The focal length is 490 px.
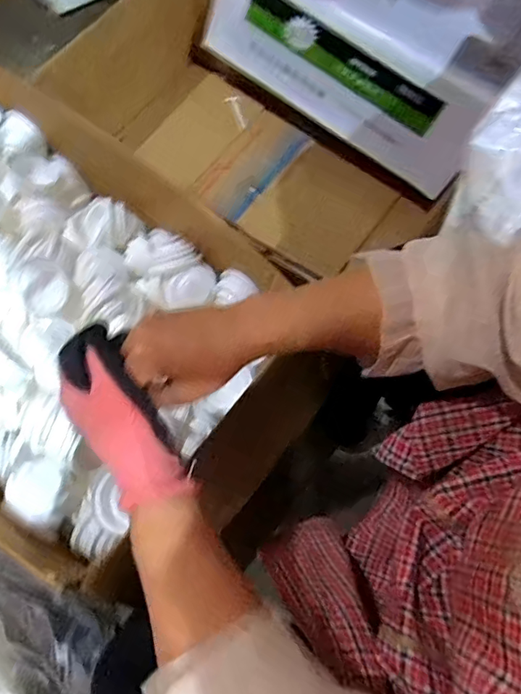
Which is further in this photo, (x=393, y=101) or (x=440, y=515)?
(x=393, y=101)

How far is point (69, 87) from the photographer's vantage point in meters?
1.104

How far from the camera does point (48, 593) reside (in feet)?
1.475

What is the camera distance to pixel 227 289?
684 millimetres

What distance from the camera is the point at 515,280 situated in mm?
361

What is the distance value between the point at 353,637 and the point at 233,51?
1.043 metres

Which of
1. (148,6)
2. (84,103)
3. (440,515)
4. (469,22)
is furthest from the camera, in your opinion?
(84,103)

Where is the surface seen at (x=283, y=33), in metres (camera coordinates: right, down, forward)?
(0.036, -0.599, 0.952)

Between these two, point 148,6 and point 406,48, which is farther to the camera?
point 148,6

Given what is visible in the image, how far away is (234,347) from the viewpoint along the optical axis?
353 mm

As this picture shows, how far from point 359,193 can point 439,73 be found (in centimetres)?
24.5

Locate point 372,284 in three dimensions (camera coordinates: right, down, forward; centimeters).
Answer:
(7.9, -4.6, 37.7)

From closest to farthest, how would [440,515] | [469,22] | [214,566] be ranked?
[214,566] < [440,515] < [469,22]

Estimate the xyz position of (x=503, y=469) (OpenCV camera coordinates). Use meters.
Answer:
(0.200, 0.103, 0.444)

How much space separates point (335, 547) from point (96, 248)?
53.0cm

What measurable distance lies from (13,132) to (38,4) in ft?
2.458

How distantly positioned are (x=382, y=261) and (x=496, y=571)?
0.222 meters

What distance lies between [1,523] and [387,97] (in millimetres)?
930

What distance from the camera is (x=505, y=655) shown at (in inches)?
11.29

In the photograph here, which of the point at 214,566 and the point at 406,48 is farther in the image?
the point at 406,48

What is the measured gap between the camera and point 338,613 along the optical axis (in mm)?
439

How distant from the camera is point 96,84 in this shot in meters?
1.104

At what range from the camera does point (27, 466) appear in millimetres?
575
